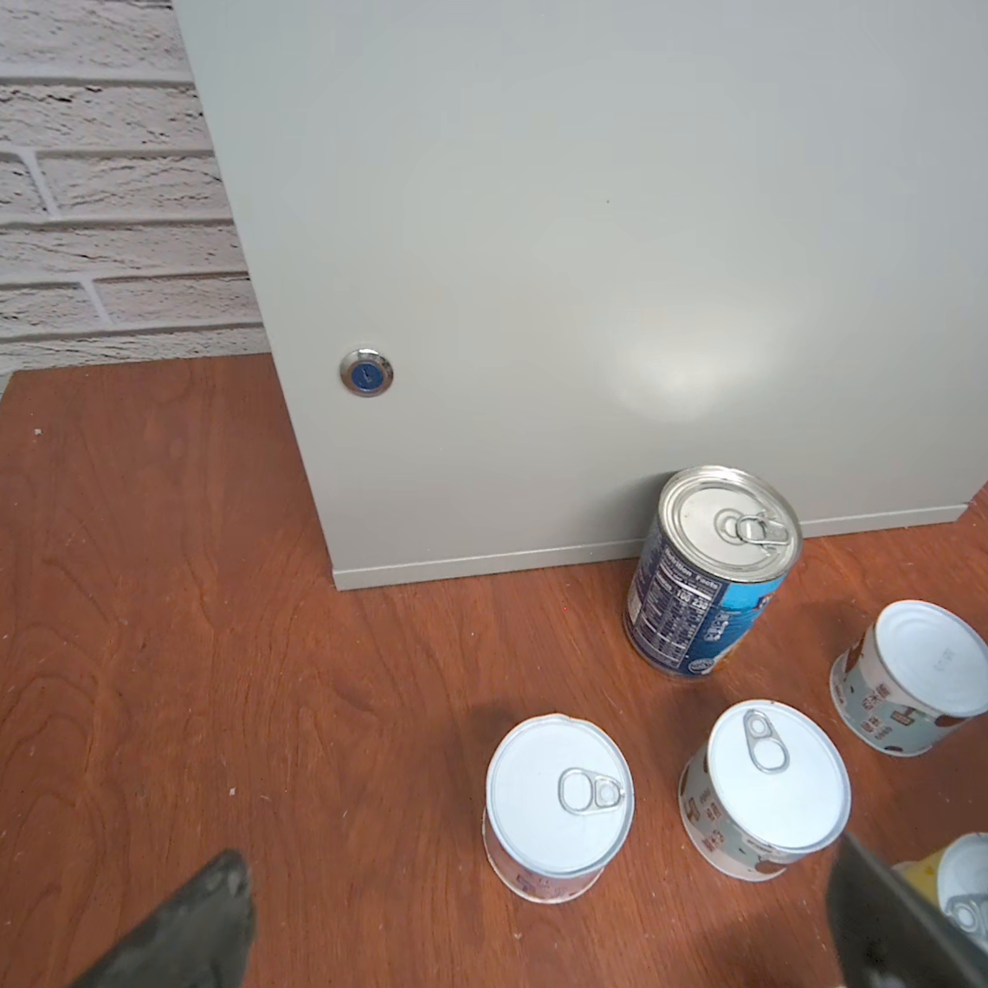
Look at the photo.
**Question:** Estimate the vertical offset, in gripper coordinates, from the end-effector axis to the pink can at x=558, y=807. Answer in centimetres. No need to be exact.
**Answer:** Down: 15 cm.

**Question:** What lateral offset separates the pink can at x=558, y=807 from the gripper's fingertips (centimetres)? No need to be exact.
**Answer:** Right: 1 cm.

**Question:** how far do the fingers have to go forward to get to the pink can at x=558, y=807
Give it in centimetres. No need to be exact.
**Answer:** 14 cm.

